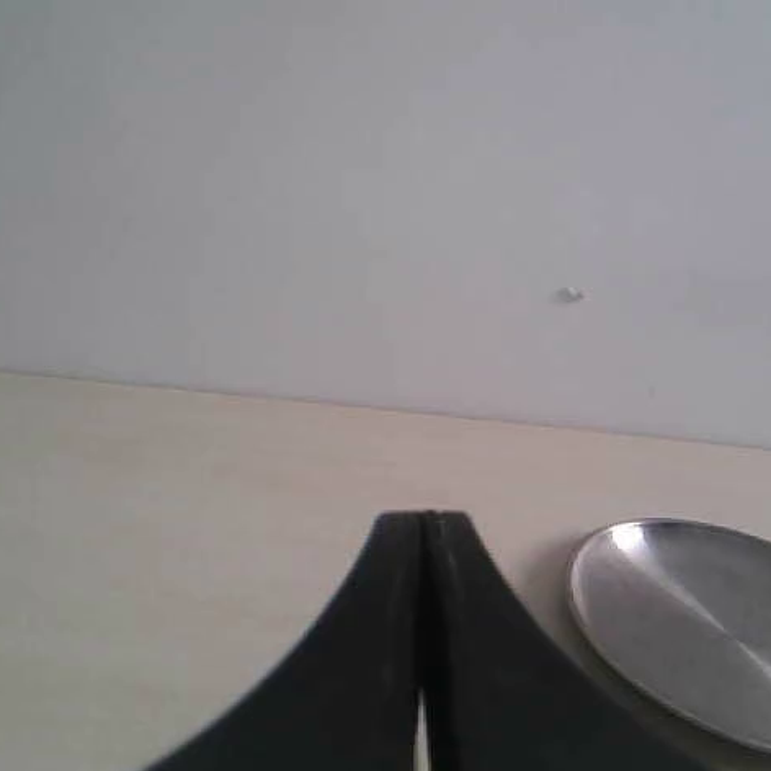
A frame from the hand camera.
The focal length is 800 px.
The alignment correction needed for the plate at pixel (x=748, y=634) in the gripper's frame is 189 mm to the right and 246 mm down.
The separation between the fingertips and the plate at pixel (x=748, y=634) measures 421 mm.
